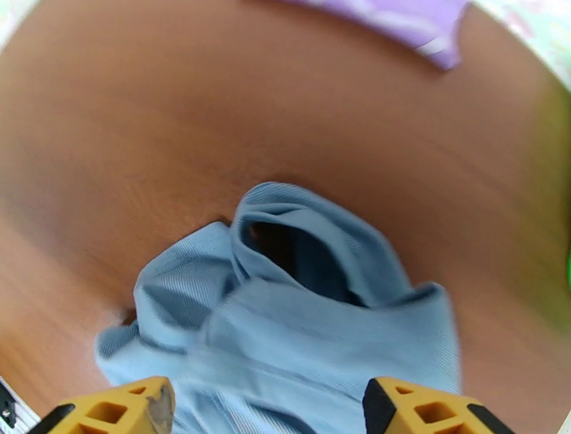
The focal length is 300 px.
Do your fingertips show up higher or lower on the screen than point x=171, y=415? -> higher
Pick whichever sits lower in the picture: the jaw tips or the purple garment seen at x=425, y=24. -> the jaw tips
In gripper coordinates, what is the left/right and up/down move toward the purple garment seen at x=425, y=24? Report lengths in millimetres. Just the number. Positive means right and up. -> 123, 163
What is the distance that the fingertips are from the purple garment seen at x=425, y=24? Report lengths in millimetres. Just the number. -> 277
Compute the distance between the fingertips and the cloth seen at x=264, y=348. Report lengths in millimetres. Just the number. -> 58
